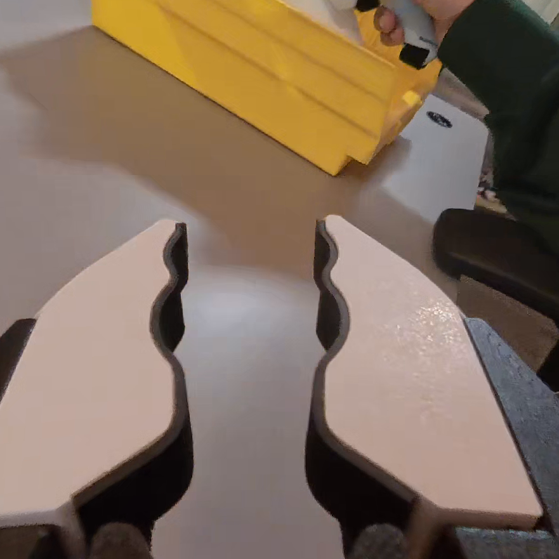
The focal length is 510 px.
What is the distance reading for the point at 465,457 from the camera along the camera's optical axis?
0.071 m

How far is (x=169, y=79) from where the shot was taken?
43.7 centimetres

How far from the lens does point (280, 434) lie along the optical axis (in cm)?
23.8

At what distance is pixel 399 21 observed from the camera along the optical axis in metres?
0.439

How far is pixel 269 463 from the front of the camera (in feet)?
0.740

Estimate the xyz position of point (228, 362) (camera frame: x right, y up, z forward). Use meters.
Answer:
(-0.026, -0.041, 0.254)

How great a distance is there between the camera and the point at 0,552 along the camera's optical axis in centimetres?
5.8

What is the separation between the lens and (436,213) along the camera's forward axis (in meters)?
0.451

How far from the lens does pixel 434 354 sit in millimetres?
87

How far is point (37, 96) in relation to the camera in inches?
13.63

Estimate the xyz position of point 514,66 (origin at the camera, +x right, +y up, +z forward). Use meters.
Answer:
(0.184, 0.169, 0.407)
